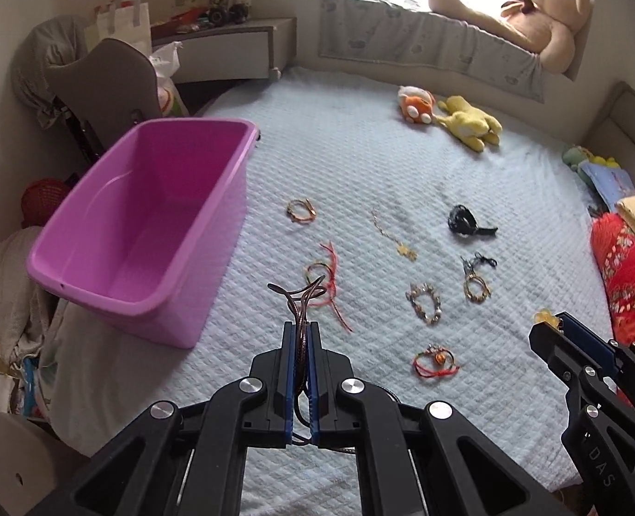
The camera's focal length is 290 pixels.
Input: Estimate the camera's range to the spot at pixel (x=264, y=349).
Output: 38.6 cm
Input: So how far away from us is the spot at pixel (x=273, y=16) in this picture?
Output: 91.5 cm
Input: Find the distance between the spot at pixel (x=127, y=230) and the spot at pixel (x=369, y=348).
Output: 47.3 cm
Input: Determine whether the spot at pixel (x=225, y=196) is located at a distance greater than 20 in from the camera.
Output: no
